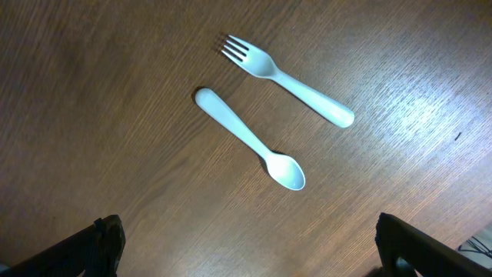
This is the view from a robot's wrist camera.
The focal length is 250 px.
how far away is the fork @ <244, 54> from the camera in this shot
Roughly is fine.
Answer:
Approximately 25cm.
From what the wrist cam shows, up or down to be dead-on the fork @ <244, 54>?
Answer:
Up.
